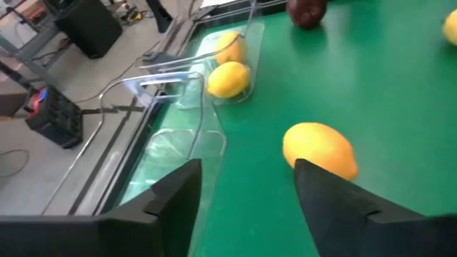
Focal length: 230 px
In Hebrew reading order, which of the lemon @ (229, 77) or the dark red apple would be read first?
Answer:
the dark red apple
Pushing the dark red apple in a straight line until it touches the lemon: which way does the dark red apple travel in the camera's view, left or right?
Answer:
left
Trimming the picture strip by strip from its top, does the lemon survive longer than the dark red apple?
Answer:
yes
